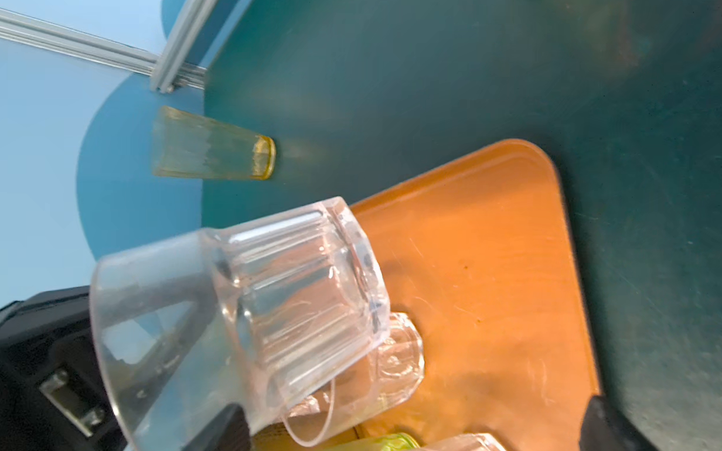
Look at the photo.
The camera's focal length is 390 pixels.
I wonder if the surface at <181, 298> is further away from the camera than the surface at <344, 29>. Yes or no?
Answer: no
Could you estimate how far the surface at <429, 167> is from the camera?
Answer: ~12.9 inches
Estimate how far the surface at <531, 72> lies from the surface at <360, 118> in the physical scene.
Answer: ~7.8 inches
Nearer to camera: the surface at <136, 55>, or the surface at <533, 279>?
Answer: the surface at <533, 279>
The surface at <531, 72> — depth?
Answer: ~9.9 inches
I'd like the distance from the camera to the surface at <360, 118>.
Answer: ~16.2 inches
